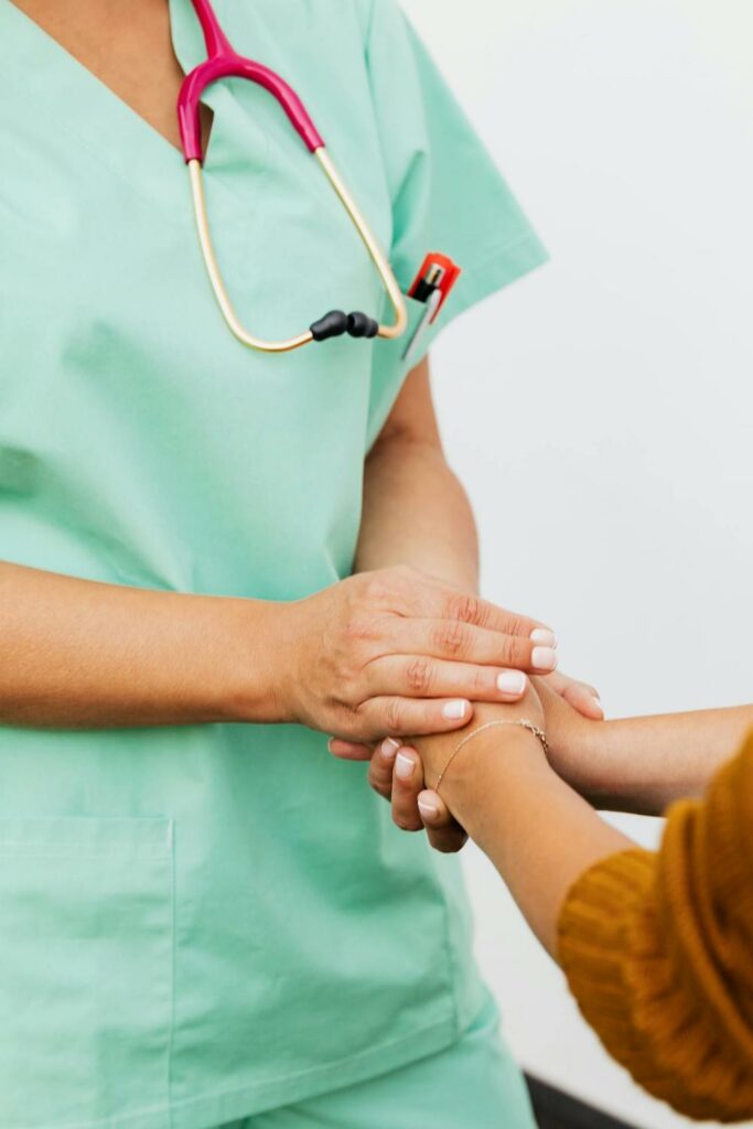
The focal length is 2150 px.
In this image, the depth of the gold chain bracelet is roughly 1.03 m.
Pixel [196, 12] lies at roughly 1.18 m from the camera.
Comparing pixel [90, 141] and pixel [713, 401], the smaller distance from the camera belongs to pixel [90, 141].
Measured point to point, the gold chain bracelet at [493, 726] and pixel [90, 141] are 0.37 m apart.
Pixel [196, 12] and pixel [645, 398] are 0.48 m apart.
Pixel [645, 398] sits 1.51 m from the camera.
